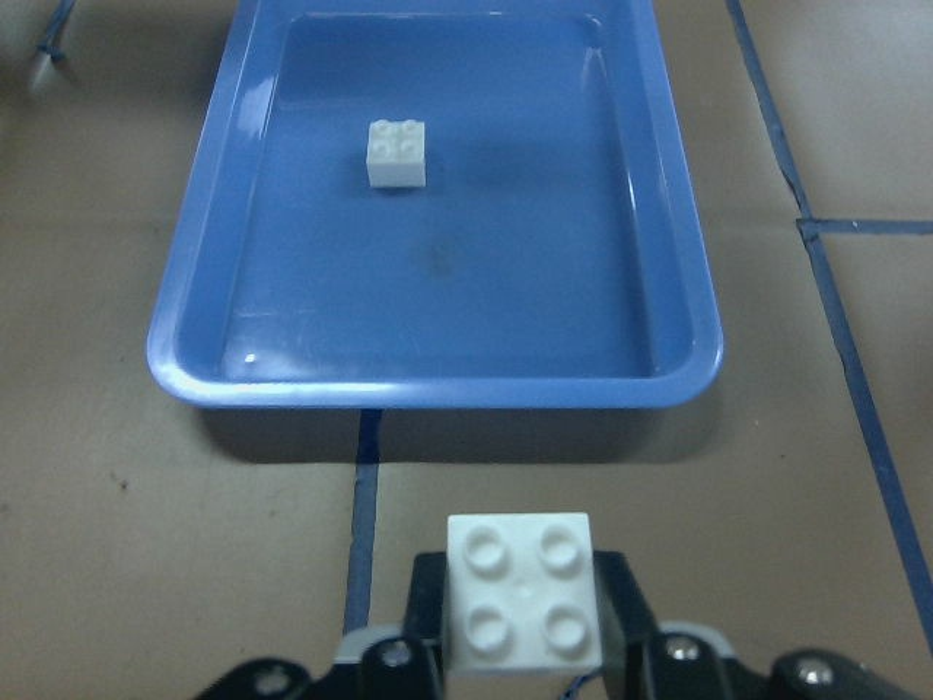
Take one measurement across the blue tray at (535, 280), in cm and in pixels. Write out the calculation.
Actual span ~ 26.2 cm
Edge pixels: (184, 204), (693, 204)
Span in the image = 693 - 184 = 509 px
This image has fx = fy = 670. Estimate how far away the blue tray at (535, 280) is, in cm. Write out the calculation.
Depth = focal length * actual span / span in the image = 670 * 26.2 / 509 = 34.5 cm
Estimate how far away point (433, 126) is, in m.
0.418
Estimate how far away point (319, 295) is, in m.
0.355
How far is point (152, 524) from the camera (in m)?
0.295
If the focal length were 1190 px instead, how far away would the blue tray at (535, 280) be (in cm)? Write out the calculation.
Depth = focal length * actual span / span in the image = 1190 * 26.2 / 509 = 61.3 cm
